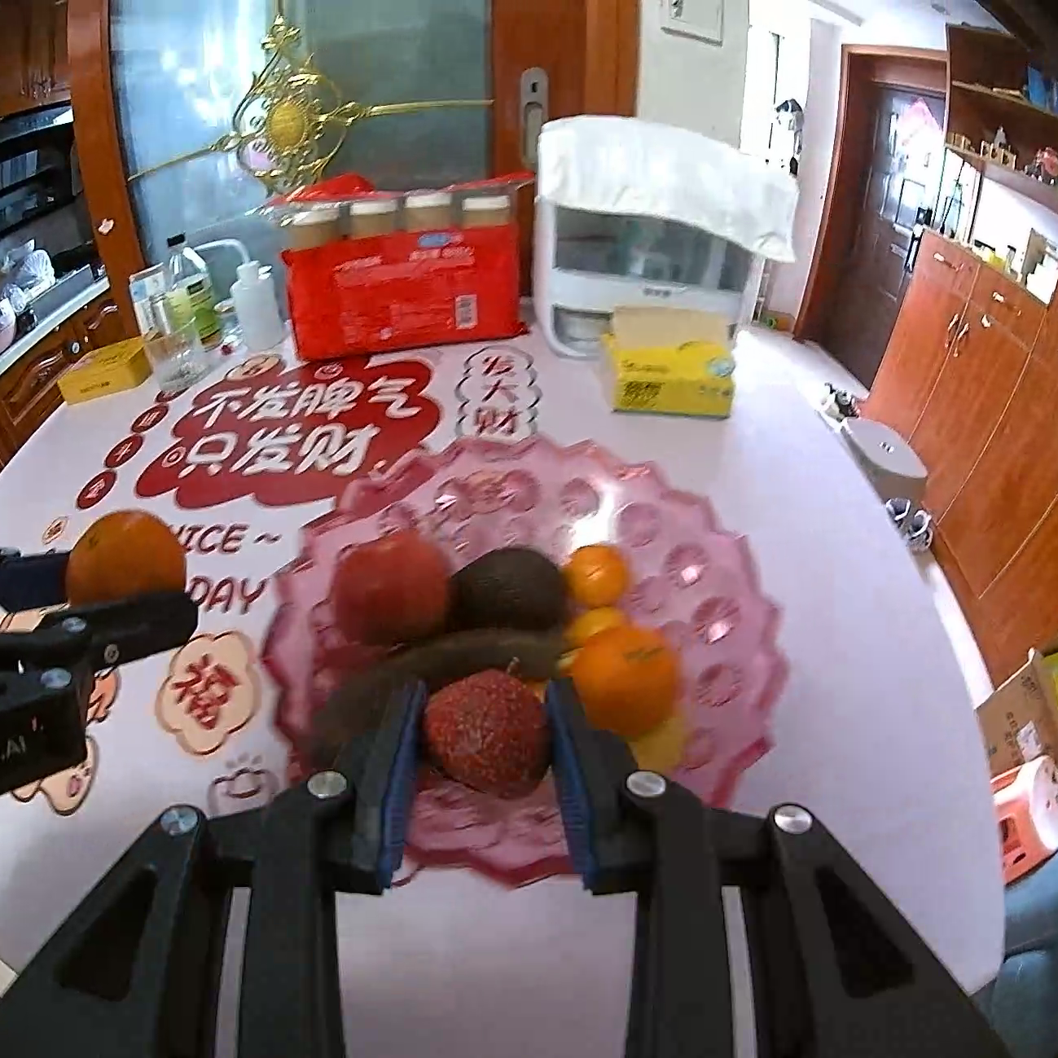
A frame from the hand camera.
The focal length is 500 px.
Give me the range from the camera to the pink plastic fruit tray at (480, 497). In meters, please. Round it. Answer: 0.34 meters
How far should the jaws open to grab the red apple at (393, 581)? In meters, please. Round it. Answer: 0.06 meters
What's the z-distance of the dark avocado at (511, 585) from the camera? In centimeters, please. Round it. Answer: 28 centimeters
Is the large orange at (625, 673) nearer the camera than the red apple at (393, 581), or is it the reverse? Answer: the large orange
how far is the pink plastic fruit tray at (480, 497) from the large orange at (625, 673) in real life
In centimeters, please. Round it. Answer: 19 centimeters
